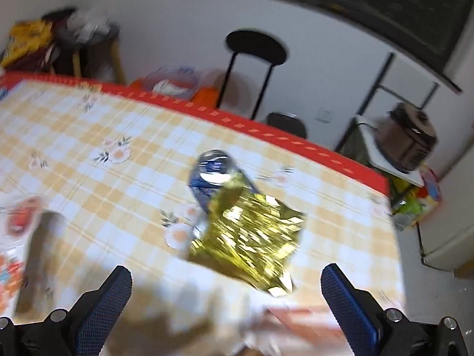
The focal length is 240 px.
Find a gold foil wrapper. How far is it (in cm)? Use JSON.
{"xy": [249, 237], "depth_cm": 26.6}
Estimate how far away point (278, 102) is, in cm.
121.5
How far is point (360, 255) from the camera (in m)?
0.301
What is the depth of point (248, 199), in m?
0.283
